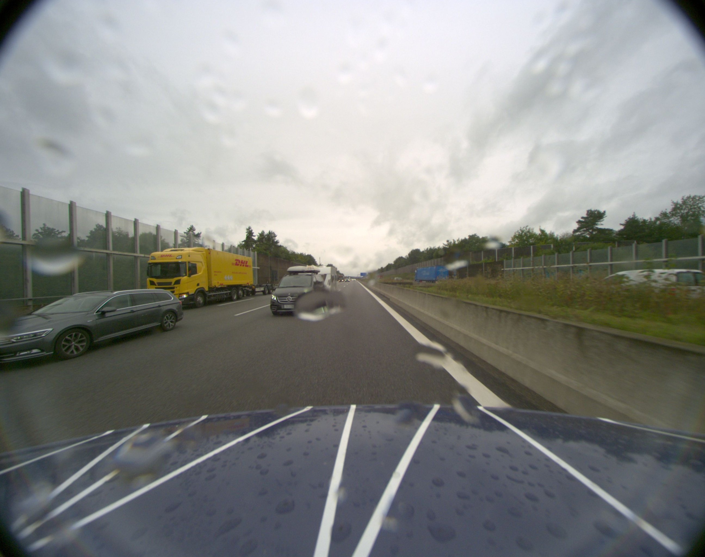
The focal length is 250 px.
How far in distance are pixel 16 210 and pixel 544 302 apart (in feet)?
70.2

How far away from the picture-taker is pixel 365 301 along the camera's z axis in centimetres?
1675

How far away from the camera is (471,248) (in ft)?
248

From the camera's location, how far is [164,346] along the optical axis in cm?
674

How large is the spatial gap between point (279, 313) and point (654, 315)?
33.6 feet

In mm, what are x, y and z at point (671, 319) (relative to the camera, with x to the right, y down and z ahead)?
(4716, 571, 3677)

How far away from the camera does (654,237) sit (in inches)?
2221

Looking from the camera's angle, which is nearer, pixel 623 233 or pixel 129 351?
pixel 129 351

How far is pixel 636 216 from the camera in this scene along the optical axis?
5794 cm

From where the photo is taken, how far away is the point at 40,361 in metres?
5.04

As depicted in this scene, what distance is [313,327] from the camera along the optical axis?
8.62m

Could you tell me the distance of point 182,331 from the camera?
888 cm

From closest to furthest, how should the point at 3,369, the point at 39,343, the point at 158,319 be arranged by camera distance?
the point at 39,343, the point at 3,369, the point at 158,319

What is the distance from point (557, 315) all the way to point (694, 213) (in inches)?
3191

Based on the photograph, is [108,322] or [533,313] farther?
[108,322]

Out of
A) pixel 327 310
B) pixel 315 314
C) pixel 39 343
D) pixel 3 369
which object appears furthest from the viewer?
pixel 327 310

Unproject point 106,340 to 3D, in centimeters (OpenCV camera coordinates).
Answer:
(-621, 150, 622)

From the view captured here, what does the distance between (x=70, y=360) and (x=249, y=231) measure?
7760 cm

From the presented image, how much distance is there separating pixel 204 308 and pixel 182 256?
11.9ft

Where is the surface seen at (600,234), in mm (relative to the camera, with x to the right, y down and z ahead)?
(56719, -10741, 56887)

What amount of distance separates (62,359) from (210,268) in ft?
42.7

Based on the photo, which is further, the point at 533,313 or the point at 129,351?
the point at 129,351

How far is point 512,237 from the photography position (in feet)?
224
